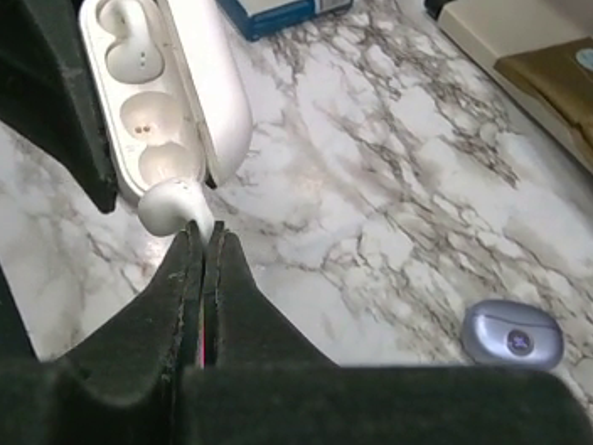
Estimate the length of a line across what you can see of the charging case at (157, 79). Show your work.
Physical size: about 3.8 cm
Edge pixels: (98, 94), (233, 60)
Apparent size = sqrt((233 - 98)^2 + (94 - 60)^2) = 139 px
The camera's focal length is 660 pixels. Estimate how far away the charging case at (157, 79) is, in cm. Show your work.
Depth = focal length * physical size / apparent size = 660 * 3.8 / 139 = 18.0 cm
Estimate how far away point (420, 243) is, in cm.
49.2
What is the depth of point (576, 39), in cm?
57.7
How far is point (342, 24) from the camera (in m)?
0.632
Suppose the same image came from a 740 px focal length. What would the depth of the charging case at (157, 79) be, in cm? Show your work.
Depth = focal length * physical size / apparent size = 740 * 3.8 / 139 = 20.2 cm
